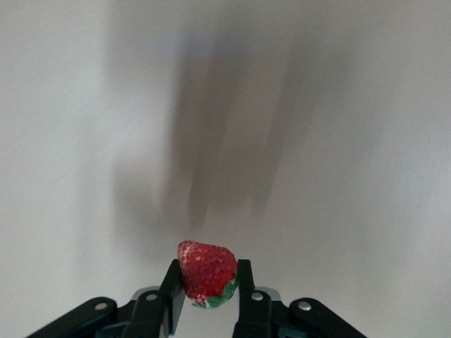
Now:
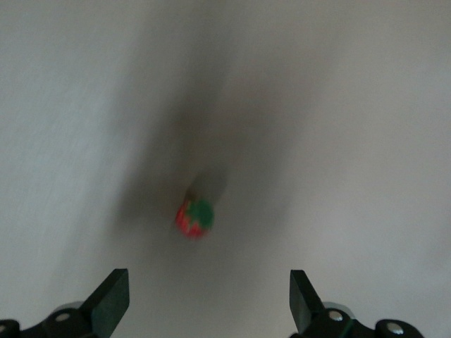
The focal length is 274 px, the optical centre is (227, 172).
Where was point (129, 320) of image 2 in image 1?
[186, 311]
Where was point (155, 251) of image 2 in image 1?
[199, 224]
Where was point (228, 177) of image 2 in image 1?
[287, 100]
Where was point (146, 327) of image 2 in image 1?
[209, 317]
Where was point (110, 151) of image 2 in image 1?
[99, 91]
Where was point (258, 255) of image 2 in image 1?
[349, 211]
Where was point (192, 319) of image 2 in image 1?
hidden
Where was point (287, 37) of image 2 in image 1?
out of view
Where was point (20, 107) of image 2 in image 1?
out of view
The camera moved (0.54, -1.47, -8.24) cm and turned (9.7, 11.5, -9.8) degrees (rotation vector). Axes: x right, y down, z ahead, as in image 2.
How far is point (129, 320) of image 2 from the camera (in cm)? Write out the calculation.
Same point in image 1: (186, 311)
Lens distortion: small
Without the rotation = (186, 311) rotated by (-9.7, -11.5, 9.8) degrees = (87, 371)
Disparity in y = 371 - 320 = 51 px
Pixels from centre = 371 - 172 = 199 px
Depth = (focal length * move down - pixels from centre * move ahead) / disparity = (274 * (-1.47) - 199 * (-8.24)) / 51 = (-402.78 - (-1639.76)) / 51 = 1236.98 / 51 = 24.3 cm
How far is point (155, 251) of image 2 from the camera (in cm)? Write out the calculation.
Same point in image 1: (199, 224)
Lens distortion: small
Without the rotation = (199, 224) rotated by (-9.7, -11.5, 9.8) degrees = (125, 267)
Disparity in x = 125 - 155 = -30 px
Pixels from centre = 125 - 227 = -102 px
Depth = (focal length * move right - pixels from centre * move ahead) / disparity = (274 * 0.54 - (-102) * (-8.24)) / (-30) = (147.96 - 840.48) / (-30) = -692.52 / (-30) = 23.1 cm
